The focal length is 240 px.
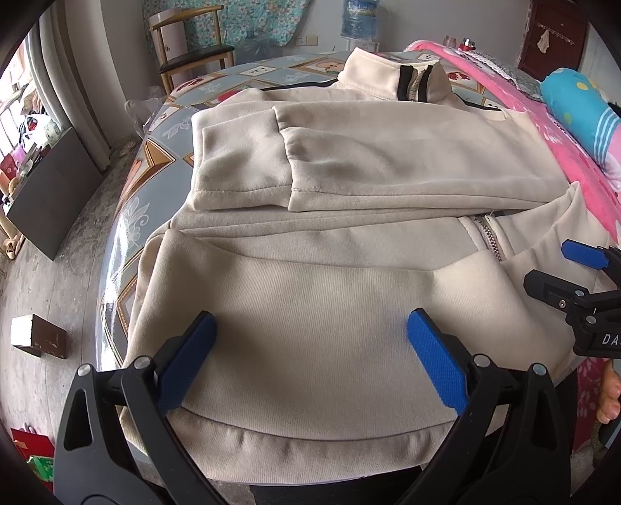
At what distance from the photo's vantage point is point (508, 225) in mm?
146

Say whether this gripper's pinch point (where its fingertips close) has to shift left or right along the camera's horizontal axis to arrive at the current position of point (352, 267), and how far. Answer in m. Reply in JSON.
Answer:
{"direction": "right", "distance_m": 0.022}

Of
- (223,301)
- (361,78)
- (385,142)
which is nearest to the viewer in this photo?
(223,301)

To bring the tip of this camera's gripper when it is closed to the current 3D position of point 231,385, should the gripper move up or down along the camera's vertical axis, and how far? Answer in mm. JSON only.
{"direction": "down", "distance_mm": 30}

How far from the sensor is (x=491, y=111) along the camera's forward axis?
274 millimetres

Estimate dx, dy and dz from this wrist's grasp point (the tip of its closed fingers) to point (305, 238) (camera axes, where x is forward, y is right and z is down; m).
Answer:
(0.004, -0.004, -0.040)

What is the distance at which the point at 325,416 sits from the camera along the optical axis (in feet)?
0.283

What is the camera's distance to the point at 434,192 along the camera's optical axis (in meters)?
0.147

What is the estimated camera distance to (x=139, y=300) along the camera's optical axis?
11.3cm

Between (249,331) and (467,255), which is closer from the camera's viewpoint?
(249,331)

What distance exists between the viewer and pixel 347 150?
17.3 centimetres

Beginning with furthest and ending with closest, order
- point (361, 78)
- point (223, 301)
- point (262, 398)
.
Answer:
point (361, 78), point (223, 301), point (262, 398)

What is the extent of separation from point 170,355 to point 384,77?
33.6 cm

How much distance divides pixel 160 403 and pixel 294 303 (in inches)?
3.07

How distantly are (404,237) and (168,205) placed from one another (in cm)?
17.8

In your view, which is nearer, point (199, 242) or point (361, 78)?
point (199, 242)

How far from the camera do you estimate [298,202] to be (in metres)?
0.143

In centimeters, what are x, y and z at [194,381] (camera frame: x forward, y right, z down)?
(9.2, -5.7, 6.4)

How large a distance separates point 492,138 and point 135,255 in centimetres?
38.4

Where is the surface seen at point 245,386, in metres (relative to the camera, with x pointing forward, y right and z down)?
(0.094, -0.031, 0.064)

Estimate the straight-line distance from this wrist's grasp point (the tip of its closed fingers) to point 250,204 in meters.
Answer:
0.072

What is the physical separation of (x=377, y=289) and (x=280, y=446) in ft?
0.301

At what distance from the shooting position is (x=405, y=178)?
0.170 m

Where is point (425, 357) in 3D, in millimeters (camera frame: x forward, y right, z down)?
(86, 48, 47)

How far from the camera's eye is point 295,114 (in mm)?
196

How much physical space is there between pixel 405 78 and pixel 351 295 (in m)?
0.274

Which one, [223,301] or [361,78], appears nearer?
[223,301]
